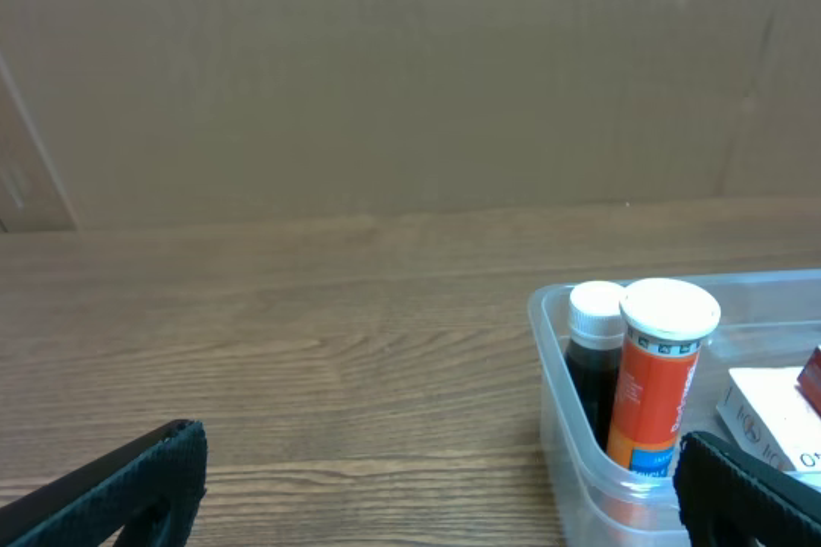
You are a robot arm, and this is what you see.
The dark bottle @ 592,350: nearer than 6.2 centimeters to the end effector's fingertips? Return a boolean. false
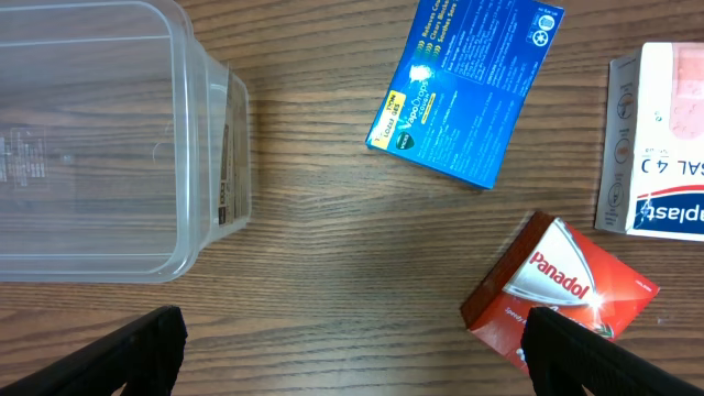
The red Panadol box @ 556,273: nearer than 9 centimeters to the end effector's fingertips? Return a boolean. false
